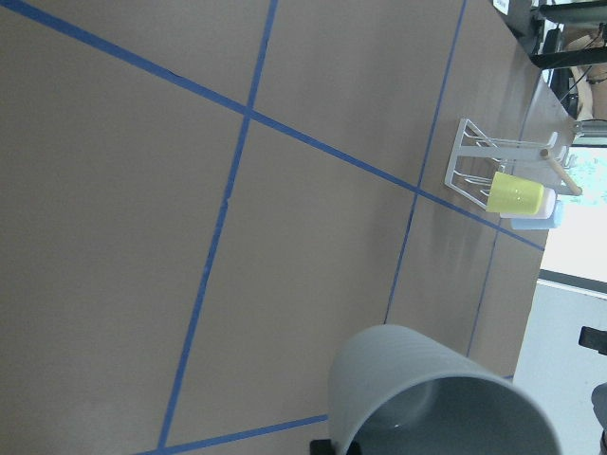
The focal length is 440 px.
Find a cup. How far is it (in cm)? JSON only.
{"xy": [429, 412], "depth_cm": 23.1}
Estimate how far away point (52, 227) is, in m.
0.379
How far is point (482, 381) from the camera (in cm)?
20.4
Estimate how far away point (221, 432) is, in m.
0.550
